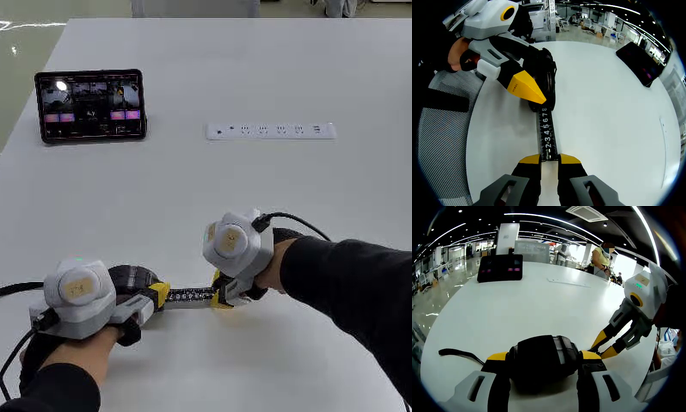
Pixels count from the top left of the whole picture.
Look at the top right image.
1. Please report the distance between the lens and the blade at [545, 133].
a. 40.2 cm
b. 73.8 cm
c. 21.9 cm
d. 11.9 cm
d.
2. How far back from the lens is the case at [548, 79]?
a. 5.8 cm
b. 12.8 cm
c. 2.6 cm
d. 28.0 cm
b.
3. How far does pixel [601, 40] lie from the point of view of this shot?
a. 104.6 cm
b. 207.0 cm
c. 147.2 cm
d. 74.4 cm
b.
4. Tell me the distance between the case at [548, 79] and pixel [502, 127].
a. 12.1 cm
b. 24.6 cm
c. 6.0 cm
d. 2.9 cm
a.
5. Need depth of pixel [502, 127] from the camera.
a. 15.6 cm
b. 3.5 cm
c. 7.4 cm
a.
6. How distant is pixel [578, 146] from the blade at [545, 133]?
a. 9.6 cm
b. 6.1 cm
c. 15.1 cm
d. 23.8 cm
b.
